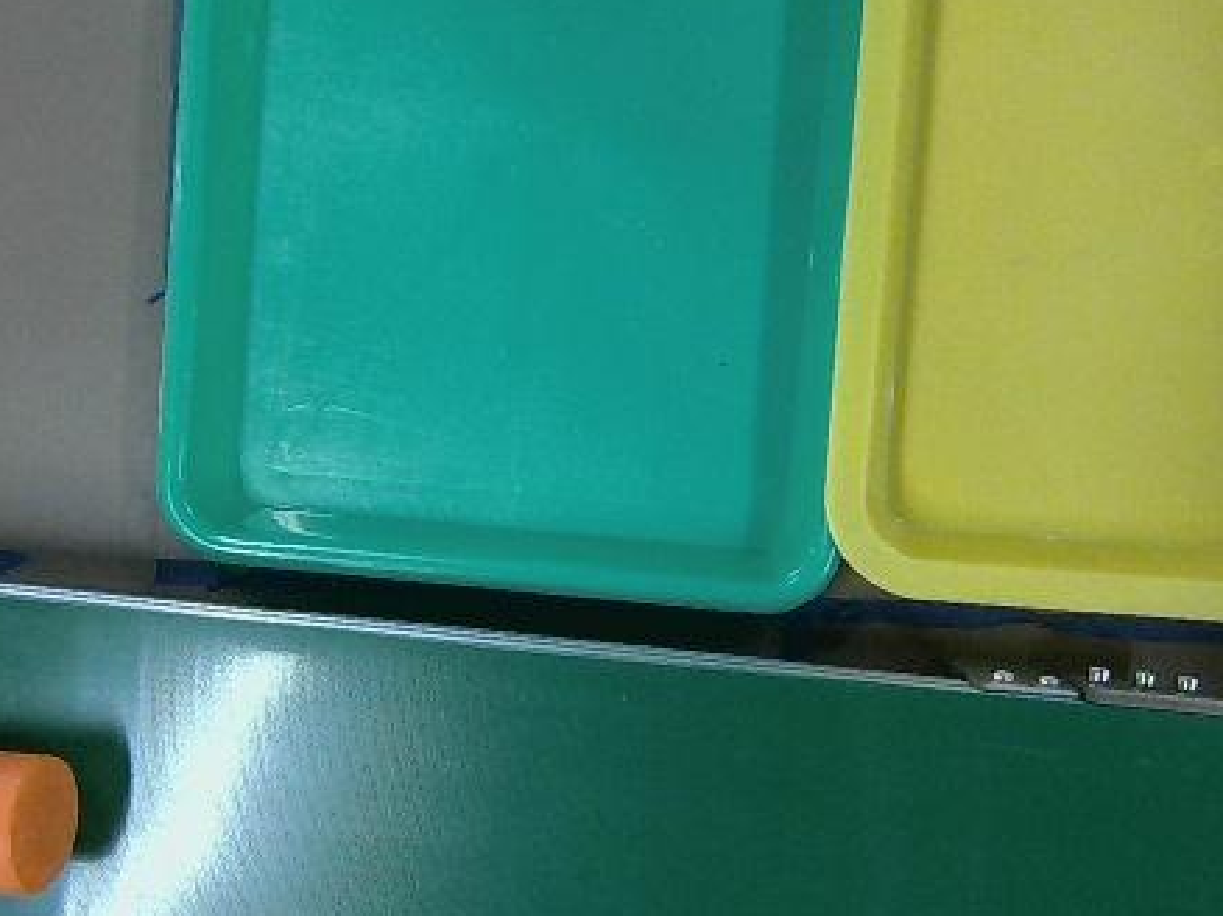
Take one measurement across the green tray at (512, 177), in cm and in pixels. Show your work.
True span ≈ 24.1 cm
Edge pixels: (175, 221), (839, 255)
Span in pixels = √((839 - 175)² + (255 - 221)²) = 665 px
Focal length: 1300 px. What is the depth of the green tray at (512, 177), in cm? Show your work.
Distance = focal length · true span / span in pixels = 1300 · 24.1 / 665 = 47.1 cm
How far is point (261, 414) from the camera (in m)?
0.50
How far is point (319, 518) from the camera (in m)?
0.49
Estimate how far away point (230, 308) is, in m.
0.48
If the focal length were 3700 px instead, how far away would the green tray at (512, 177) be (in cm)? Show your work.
Distance = focal length · true span / span in pixels = 3700 · 24.1 / 665 = 134.1 cm
